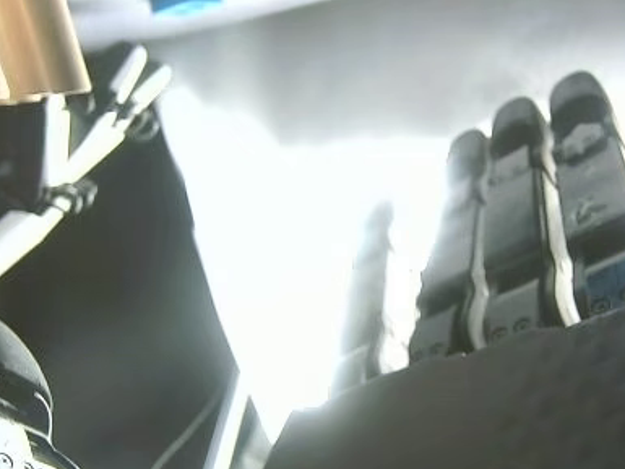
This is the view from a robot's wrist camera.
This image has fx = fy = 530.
I want to know how far the spot at <51, 80> is from the camera. (Unit: cm) Answer in JSON. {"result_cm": 15.5}
What's the z-distance of the spot at <419, 65> from the camera (cm)? Answer in JSON. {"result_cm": 40.1}
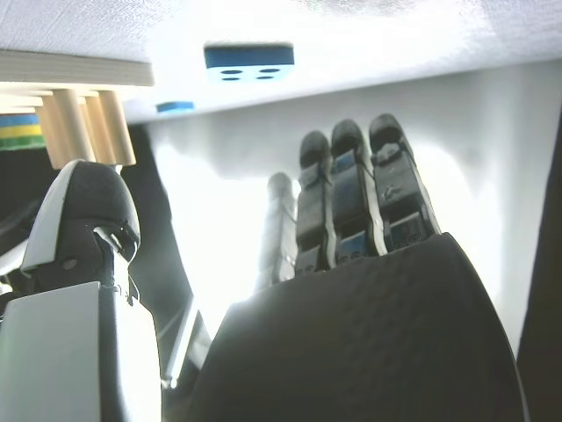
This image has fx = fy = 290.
I want to know how far the spot at <539, 209> is from the camera. (Unit: cm) Answer in JSON. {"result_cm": 27.9}
What's the z-distance of the spot at <100, 123> from the camera (cm)? Answer in JSON. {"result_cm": 15.2}
